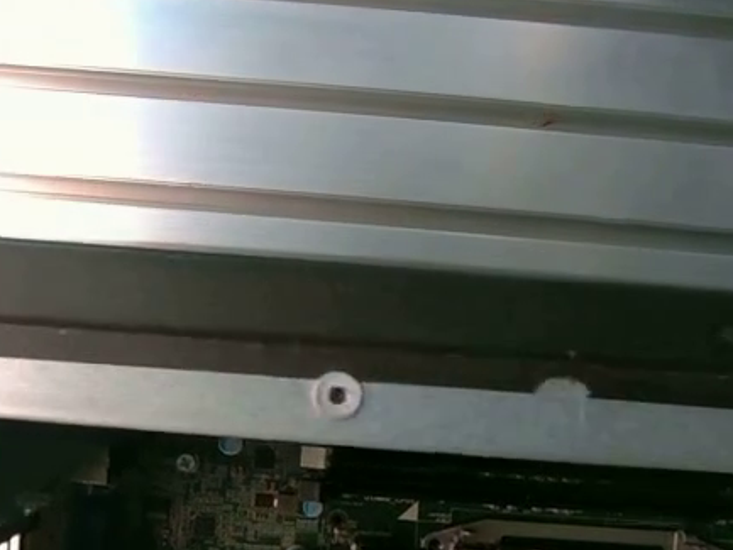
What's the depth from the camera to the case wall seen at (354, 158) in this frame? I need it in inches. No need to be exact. 10 inches, roughly.
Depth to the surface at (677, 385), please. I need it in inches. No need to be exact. The depth is 3 inches.
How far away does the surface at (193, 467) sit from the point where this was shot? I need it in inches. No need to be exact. The camera is 8 inches from the surface at (193, 467).
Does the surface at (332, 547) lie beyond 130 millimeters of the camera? yes
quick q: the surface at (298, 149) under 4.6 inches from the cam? no
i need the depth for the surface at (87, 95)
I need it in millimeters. Approximately 244 millimeters.
